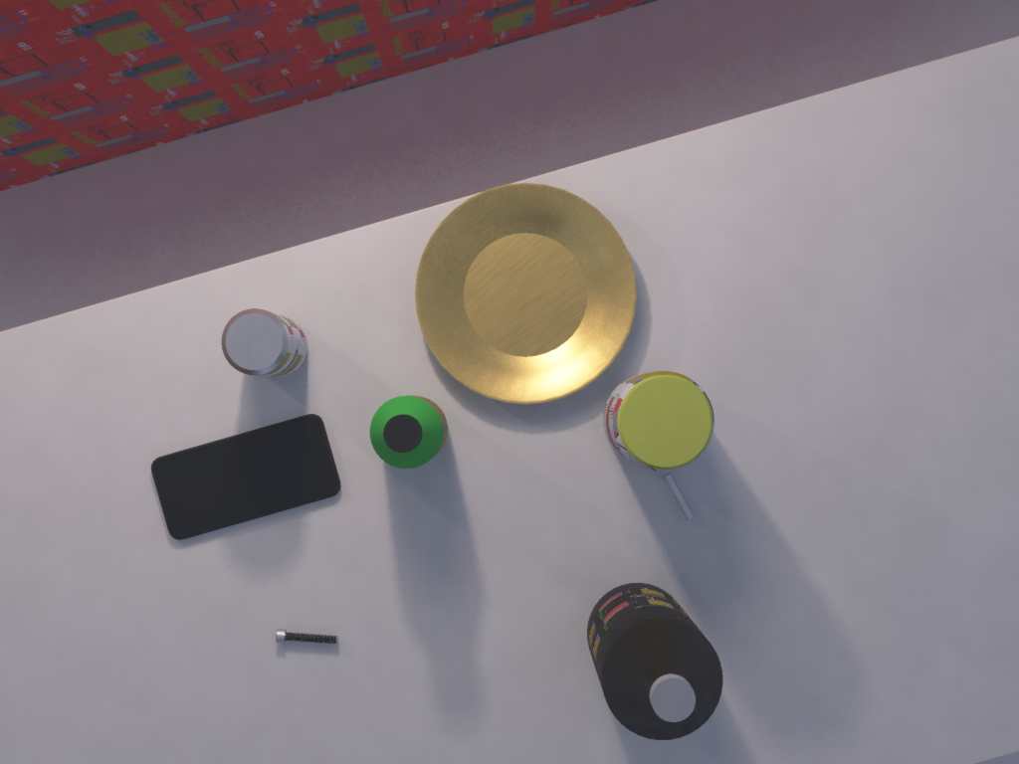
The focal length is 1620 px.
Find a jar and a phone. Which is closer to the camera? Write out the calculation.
Jar: pixel (659, 421), depth ≈ 125.9 cm
Phone: pixel (246, 477), depth ≈ 140.4 cm
Comparison: 125.9 < 140.4
Closer to the camera: jar
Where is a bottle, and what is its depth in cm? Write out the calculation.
Location: (408, 431)
Opposite edges: (370, 432), (447, 432)
Size in pixels = 447 - 370 = 77 px
Actual size ≈ 6.2 cm
Distance from the camera = focal length * actual size / size in pixels = 1620 * 6.2 / 77 = 130.4 cm
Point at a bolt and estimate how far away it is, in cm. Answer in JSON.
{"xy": [304, 637], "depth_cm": 140.2}
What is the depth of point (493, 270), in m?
1.41
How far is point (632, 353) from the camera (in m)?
1.41
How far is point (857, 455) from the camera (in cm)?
141.2
